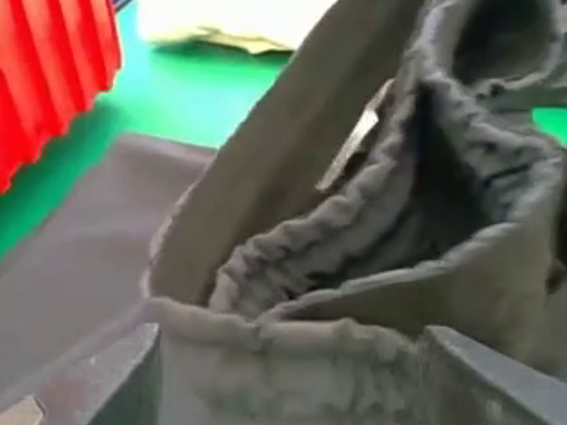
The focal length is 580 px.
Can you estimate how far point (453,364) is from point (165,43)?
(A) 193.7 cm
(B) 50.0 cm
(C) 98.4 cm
(B)
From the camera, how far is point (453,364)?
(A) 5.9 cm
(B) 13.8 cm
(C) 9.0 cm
(C)
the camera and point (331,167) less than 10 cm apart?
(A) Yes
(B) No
(B)
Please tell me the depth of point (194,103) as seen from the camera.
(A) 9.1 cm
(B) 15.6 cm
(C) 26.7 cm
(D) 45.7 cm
(D)
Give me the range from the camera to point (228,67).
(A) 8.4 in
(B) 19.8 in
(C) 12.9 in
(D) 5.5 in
(B)
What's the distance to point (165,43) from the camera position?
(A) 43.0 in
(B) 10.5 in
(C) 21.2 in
(C)
